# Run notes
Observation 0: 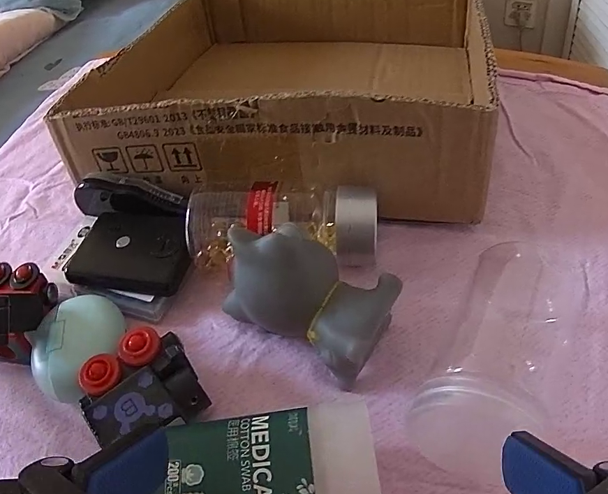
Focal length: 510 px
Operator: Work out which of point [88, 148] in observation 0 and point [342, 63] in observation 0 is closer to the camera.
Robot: point [88, 148] in observation 0
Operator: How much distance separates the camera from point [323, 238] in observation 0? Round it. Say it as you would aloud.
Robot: ten inches
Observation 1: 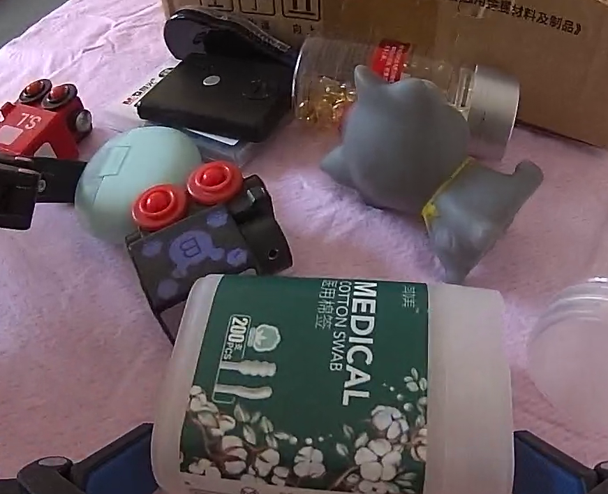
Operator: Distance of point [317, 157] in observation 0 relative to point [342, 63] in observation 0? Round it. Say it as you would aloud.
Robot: eight inches
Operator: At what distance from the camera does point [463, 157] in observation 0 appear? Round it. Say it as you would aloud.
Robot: ten inches
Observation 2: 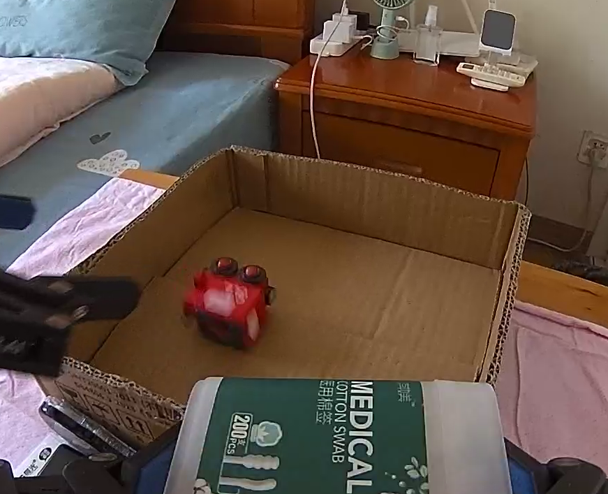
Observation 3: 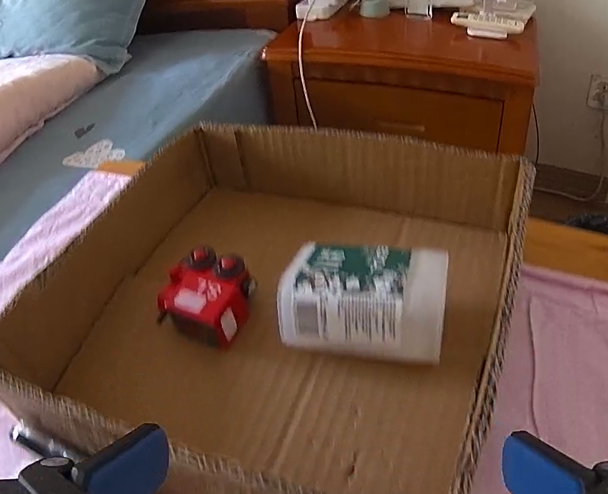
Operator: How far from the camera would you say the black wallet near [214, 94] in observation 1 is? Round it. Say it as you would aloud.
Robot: nine inches
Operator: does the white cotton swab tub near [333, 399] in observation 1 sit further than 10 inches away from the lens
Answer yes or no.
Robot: no
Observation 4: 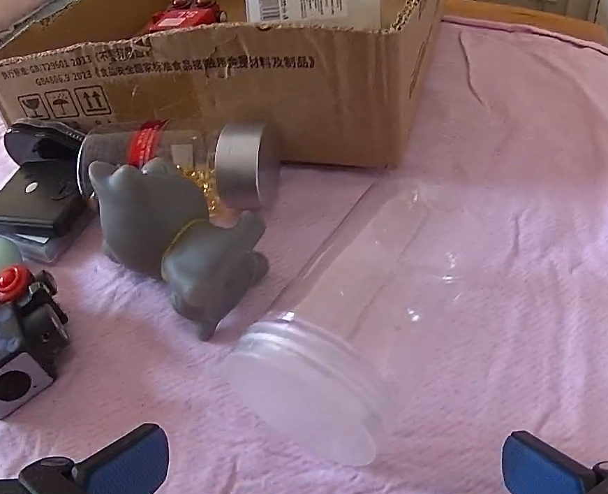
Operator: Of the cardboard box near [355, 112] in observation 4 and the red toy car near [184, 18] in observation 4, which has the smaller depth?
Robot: the cardboard box
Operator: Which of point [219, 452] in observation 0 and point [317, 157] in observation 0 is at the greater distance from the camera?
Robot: point [317, 157] in observation 0
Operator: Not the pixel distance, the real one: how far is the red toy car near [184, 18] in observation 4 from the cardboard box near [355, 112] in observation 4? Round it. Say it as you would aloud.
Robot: seven inches
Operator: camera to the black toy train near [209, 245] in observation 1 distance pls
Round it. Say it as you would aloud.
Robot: six inches
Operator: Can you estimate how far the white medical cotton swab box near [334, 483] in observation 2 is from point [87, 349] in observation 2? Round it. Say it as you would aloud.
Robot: eleven inches
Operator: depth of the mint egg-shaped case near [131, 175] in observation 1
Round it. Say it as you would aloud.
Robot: eight inches
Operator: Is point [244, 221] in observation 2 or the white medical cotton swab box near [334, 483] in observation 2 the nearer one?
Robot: the white medical cotton swab box near [334, 483] in observation 2
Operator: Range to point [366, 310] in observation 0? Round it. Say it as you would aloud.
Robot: eight inches
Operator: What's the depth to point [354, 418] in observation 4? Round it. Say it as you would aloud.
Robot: five inches
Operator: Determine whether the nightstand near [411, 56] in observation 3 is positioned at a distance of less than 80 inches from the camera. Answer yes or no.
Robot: yes
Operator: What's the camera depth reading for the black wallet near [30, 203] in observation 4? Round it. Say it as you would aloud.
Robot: ten inches
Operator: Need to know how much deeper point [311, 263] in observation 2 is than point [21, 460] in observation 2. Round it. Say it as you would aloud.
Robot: five inches
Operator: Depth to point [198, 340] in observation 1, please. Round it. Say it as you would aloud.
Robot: five inches
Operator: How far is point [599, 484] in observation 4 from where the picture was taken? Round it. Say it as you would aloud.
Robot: three inches
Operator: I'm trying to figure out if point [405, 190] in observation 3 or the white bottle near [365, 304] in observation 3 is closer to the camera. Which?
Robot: the white bottle near [365, 304] in observation 3
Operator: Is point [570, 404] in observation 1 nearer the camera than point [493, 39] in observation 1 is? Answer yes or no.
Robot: yes
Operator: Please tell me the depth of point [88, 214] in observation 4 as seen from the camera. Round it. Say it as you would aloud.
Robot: ten inches
